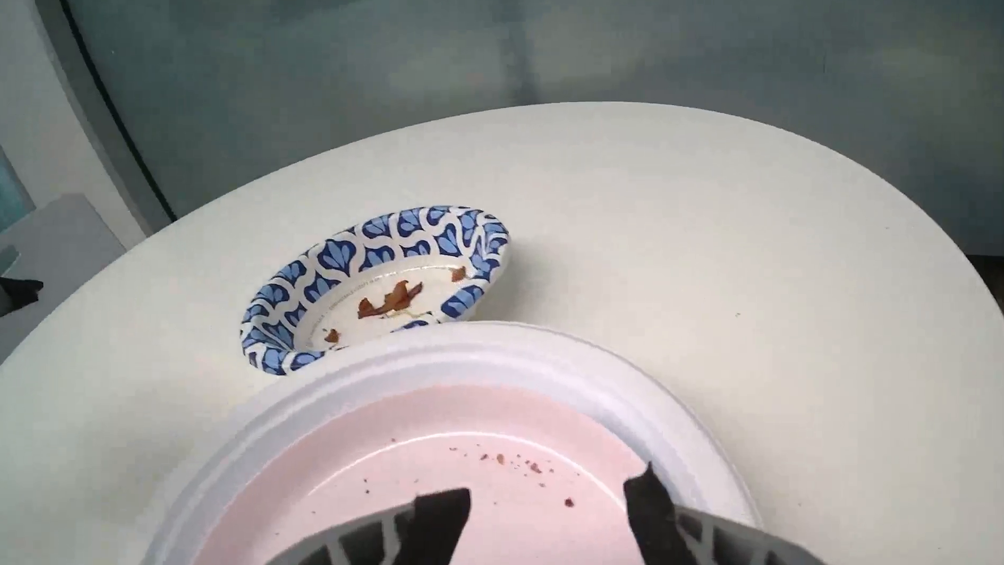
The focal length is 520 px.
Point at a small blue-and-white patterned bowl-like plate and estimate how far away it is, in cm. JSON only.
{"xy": [435, 255], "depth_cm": 38.7}
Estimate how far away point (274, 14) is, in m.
0.764
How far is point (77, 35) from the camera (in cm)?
83.5
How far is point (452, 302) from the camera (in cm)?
27.5
